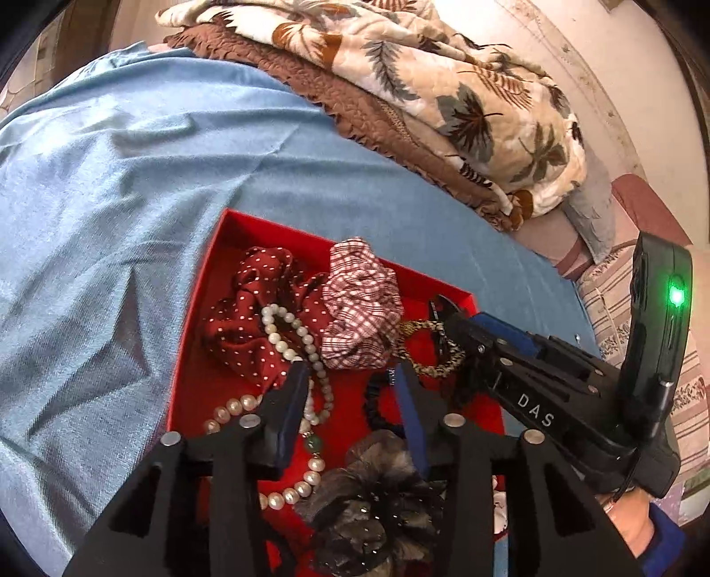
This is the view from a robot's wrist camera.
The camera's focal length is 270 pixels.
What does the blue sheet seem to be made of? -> It seems to be made of woven fabric.
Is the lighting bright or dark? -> Bright
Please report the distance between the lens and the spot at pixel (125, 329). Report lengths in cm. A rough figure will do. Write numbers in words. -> twelve centimetres
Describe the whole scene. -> A red container of hair accessories and beaded jewellery sits on a blue cloth, with black gripper jaws reaching over it. Another black device with a glowing green light is held at the right by a partly visible hand. Behind them are a leaf-patterned blanket and some cushions or other soft furnishings.
